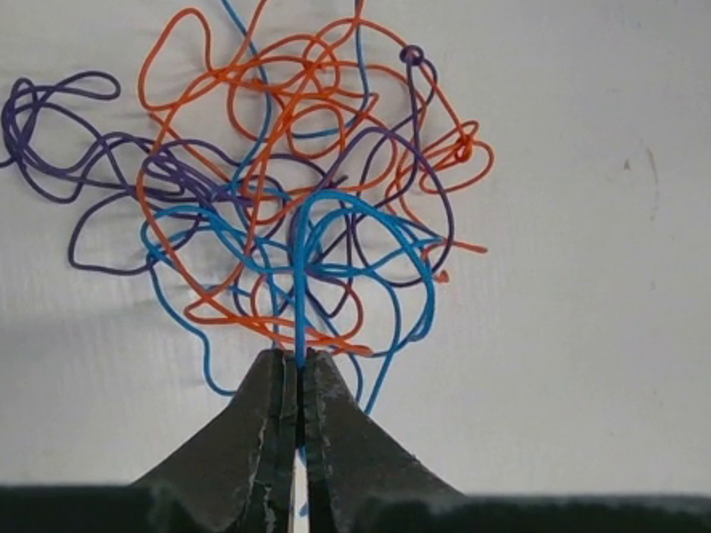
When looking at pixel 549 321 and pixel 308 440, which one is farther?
pixel 549 321

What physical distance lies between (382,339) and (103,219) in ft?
0.39

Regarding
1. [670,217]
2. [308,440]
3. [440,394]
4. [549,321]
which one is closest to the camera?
[308,440]

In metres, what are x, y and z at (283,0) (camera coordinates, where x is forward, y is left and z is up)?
(0.272, 0.029, 0.103)

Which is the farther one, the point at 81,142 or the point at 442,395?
the point at 442,395

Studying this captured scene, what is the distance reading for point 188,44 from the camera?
0.26m

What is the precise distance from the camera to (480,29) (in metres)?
0.31

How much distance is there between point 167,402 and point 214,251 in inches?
2.29

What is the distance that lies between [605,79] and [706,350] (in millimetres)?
147

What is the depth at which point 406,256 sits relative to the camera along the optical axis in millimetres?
292

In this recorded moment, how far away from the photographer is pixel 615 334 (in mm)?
339

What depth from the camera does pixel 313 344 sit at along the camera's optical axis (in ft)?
0.90

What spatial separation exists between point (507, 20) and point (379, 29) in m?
0.07

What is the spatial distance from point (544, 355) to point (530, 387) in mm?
16

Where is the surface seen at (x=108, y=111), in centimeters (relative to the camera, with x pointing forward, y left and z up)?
(24.3, 8.8, 5.5)

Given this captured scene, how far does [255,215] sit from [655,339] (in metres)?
0.22

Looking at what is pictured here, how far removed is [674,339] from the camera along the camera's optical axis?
355 millimetres

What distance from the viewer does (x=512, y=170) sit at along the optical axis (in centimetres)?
31.5

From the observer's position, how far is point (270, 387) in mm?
116

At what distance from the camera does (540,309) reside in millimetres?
321

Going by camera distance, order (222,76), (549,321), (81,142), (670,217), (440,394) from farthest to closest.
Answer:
1. (670,217)
2. (549,321)
3. (440,394)
4. (222,76)
5. (81,142)

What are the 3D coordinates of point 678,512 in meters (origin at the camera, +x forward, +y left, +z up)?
(0.034, -0.016, -0.012)
